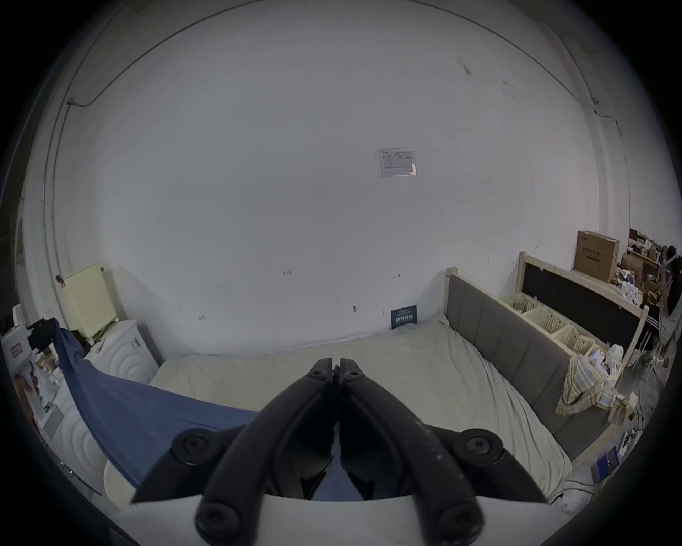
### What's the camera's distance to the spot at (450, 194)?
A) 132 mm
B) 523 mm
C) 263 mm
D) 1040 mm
D

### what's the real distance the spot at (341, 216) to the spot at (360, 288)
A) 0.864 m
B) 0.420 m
B

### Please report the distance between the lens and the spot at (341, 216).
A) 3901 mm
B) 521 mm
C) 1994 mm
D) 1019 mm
D

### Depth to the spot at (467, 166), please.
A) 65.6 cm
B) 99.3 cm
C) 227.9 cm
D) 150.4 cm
B

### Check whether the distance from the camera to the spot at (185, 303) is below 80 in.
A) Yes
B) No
A

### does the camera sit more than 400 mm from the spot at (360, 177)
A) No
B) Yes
B

